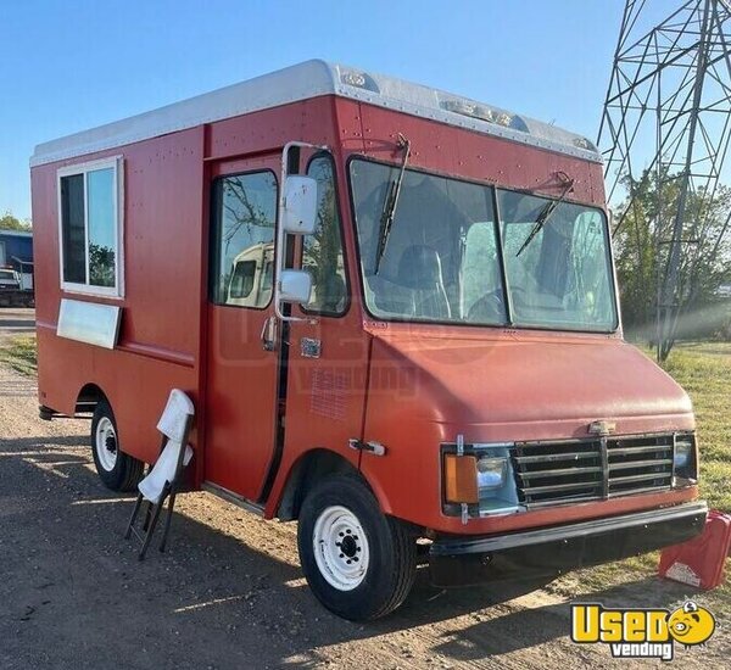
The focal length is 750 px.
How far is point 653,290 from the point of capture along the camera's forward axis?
23.2 meters

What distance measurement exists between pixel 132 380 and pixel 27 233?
34.5 metres

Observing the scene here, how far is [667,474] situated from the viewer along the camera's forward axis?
13.7ft

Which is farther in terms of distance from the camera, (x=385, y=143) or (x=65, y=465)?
(x=65, y=465)

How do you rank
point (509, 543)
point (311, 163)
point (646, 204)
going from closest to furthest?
point (509, 543)
point (311, 163)
point (646, 204)

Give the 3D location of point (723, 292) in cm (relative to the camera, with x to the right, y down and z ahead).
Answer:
(1871, -220, 3903)

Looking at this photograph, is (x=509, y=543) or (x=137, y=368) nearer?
(x=509, y=543)

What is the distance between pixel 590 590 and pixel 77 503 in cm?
410

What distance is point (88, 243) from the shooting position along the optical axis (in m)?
6.50

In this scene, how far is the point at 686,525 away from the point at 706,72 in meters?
16.2

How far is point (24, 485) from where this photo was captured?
6625 millimetres

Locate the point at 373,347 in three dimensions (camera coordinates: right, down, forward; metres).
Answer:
(0.04, 0.07, 3.81)

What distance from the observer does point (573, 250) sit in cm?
488

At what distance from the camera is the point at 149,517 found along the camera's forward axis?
5133 millimetres

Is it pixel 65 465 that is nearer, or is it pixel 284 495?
pixel 284 495

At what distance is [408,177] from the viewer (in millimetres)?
4191

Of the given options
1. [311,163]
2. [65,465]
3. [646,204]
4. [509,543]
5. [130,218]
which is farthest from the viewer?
[646,204]

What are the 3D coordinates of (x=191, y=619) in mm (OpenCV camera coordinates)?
(-956, 1567, 4109)

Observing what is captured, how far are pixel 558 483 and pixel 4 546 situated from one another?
12.4ft

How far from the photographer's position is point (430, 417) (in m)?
3.48

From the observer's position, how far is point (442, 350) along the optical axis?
3.93m

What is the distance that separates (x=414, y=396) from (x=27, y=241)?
35.9 meters

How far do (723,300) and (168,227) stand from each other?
126ft
